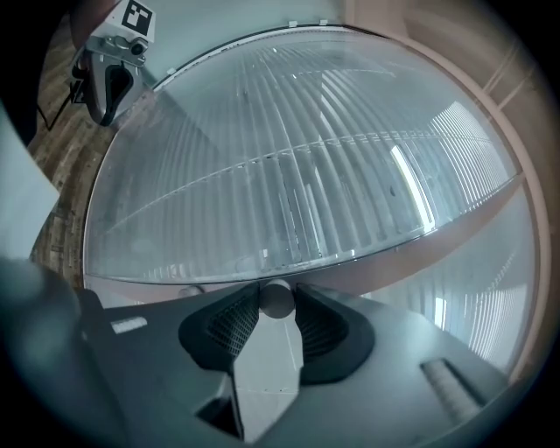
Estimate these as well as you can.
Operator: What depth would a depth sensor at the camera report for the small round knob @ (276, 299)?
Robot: 10.1 centimetres.
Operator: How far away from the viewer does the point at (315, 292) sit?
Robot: 7.7 centimetres.
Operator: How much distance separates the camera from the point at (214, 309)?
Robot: 5.5 centimetres.
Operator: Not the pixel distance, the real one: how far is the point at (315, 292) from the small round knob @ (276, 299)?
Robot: 4.1 centimetres.
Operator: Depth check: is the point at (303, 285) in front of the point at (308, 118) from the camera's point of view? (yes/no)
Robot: Yes.
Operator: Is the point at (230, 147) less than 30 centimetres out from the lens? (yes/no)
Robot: Yes.
